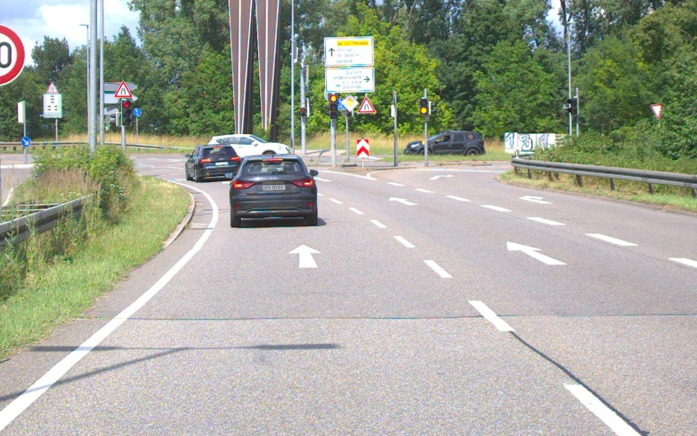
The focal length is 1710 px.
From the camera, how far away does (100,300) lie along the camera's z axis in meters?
16.9

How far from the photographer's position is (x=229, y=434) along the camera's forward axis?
30.6 feet

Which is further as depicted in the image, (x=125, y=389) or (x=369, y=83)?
(x=369, y=83)

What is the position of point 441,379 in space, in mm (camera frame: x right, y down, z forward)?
(628, 1086, 11660)

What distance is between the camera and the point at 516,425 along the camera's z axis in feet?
32.1

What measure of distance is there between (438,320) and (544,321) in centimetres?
96

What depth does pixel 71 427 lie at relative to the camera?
9548mm

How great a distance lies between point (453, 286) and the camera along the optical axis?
62.8 ft

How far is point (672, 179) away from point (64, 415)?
3284 cm

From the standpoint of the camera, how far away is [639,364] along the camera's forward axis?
489 inches

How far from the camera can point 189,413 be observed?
9966 millimetres

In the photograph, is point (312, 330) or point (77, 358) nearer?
point (77, 358)

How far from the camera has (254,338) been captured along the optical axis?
555 inches

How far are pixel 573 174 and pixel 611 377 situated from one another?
4199 centimetres

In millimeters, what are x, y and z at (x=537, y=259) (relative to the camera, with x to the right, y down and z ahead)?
(2584, 554, 23506)

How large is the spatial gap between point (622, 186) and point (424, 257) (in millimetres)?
25010

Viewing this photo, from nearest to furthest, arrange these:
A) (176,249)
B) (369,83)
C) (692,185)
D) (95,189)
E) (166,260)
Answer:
(166,260), (176,249), (95,189), (692,185), (369,83)

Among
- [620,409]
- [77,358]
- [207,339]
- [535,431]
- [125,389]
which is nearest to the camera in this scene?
[535,431]

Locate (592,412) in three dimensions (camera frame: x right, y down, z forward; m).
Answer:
(1.43, 1.13, 10.12)

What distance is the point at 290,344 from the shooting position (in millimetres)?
13653

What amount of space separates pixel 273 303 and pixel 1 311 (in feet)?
9.47

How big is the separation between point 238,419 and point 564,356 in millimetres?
3780
